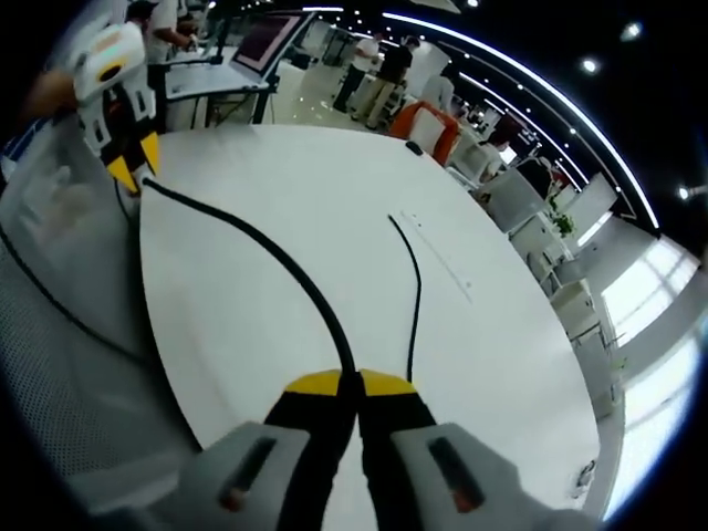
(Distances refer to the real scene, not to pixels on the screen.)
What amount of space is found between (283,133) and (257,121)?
156 millimetres

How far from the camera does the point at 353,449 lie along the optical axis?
0.228 meters

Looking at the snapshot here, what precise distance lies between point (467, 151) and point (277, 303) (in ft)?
8.253

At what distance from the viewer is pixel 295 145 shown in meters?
0.579

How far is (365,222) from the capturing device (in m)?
0.494

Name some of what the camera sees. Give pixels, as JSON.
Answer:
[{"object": "cable", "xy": [283, 259]}]

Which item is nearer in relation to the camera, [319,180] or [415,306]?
[415,306]

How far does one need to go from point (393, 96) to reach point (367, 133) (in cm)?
297.3

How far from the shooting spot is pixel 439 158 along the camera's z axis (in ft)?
6.999

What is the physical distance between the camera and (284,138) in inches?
22.88

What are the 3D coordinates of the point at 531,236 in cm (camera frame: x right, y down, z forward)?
(212.1, -37.6, 216.8)

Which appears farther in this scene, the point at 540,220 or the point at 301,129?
the point at 540,220

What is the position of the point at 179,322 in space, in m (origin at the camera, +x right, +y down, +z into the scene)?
(-0.220, 0.069, 0.229)

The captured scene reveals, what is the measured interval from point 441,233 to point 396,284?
0.285 meters

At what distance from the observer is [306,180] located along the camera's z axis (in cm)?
49.8

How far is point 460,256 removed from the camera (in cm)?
59.3

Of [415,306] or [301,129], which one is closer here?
[415,306]

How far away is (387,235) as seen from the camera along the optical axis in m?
0.501
